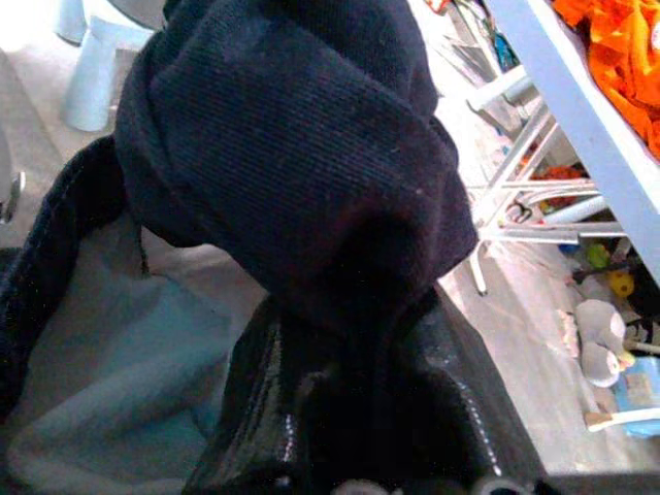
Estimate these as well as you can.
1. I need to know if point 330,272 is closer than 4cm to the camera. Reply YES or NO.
NO.
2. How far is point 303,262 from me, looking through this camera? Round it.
6cm.
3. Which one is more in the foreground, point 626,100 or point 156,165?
Point 156,165.
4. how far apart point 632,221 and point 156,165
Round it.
58cm.
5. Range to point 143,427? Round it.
8cm.
